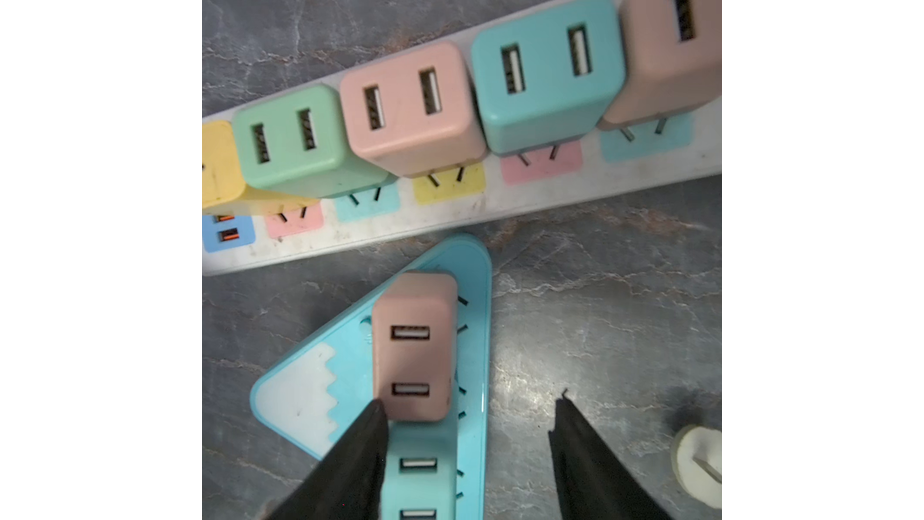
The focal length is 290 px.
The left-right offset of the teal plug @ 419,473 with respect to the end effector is 0.017 m to the left.
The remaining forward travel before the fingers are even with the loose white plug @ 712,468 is 0.016 m.
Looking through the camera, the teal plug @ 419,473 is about 0.099 m away.
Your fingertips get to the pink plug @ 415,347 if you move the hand 0.018 m to the left, 0.019 m up and 0.011 m forward.
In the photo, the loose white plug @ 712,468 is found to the right of the gripper.
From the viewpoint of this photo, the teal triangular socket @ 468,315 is 0.134 m away.
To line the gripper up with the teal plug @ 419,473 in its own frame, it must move 0.018 m down.
